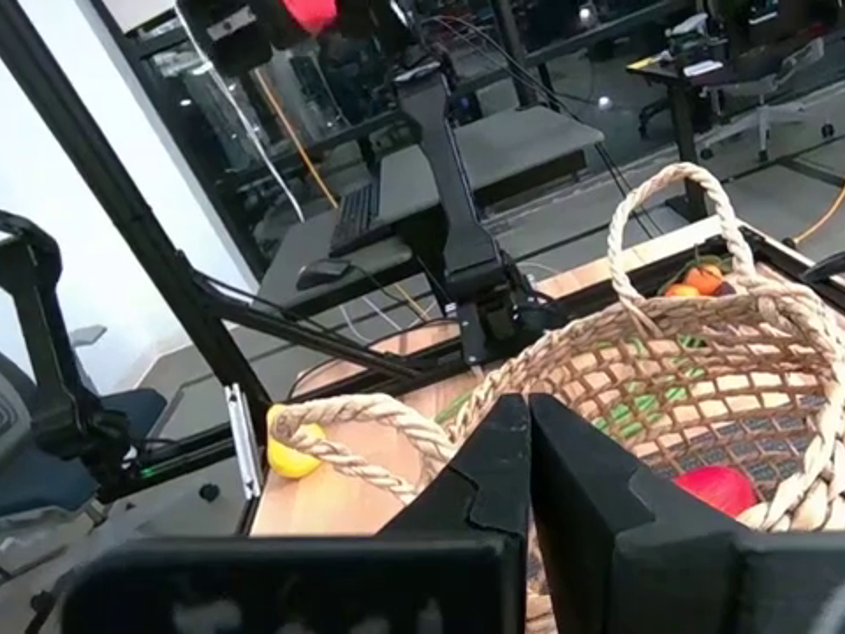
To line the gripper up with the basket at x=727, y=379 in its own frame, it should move 18.8 cm to the right and 15.3 cm down.
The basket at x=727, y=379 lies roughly 40.0 cm from the fingertips.
